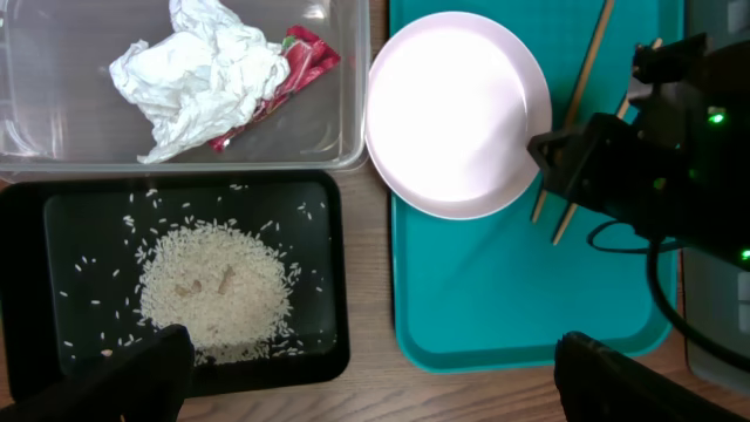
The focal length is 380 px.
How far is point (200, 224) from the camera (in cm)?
34.7
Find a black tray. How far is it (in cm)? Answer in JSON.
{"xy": [61, 216], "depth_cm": 33.1}
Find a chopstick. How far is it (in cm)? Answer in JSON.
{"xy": [598, 35], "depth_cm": 38.4}
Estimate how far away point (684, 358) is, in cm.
42.3
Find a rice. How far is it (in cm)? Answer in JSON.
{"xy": [230, 314], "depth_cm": 35.4}
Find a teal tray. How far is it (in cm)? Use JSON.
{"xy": [496, 291], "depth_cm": 38.9}
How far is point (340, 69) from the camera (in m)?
0.355
